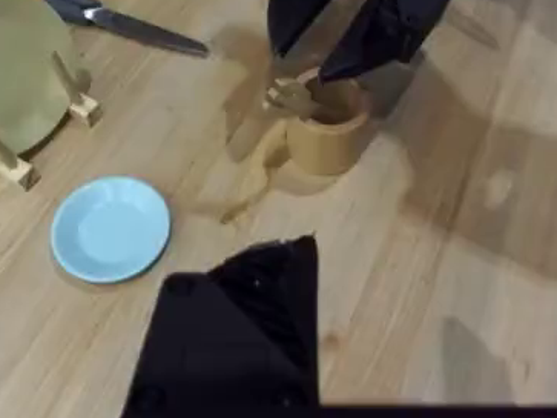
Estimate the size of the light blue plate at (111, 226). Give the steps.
True size ≈ 7.8 cm
Edge pixels: (51, 229), (169, 229)
Size in pixels = 169 - 51 = 118 px
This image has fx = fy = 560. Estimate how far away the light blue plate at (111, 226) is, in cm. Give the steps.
Depth = focal length · true size / size in pixels = 560 · 7.8 / 118 = 37.0 cm
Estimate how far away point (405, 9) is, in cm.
34.2
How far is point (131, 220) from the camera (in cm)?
39.2
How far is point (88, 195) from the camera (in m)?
0.39
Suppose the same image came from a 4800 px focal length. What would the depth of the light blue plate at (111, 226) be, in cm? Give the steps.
Depth = focal length · true size / size in pixels = 4800 · 7.8 / 118 = 317.3 cm
